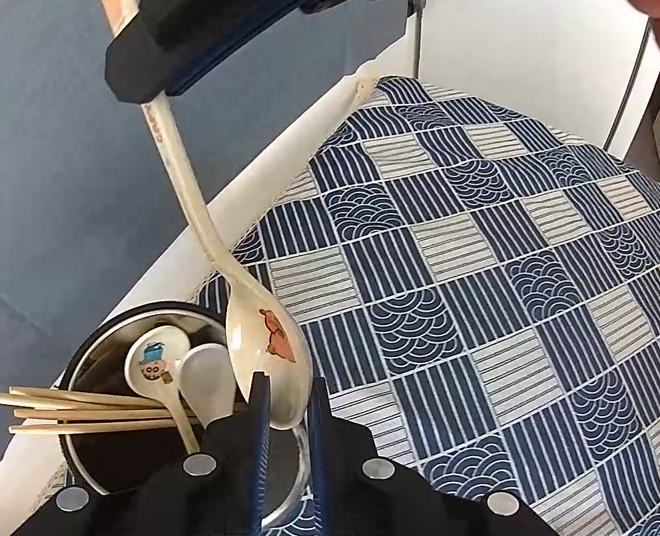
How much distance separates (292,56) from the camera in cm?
45.0

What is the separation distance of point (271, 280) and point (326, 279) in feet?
0.171

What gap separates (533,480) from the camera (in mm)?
272

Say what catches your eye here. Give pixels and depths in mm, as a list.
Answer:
- chopsticks (74, 413): 156 mm
- cup (100, 453): 160 mm

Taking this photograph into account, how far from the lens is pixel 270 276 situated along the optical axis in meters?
0.391

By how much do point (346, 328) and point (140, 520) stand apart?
1.005ft

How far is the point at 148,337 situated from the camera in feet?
0.638

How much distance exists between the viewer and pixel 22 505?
0.827ft

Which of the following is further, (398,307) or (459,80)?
(459,80)

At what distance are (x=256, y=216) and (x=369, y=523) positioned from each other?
0.401 meters

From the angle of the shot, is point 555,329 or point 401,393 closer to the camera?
point 401,393

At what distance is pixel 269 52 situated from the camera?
407 mm

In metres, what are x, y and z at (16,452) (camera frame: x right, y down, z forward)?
(-0.296, 0.177, 0.278)

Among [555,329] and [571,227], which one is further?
[571,227]

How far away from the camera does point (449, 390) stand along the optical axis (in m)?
0.323

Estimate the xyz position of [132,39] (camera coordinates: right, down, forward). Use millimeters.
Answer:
(-44, -53, 76)

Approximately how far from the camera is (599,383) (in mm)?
315

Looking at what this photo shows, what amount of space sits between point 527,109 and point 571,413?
69.0cm
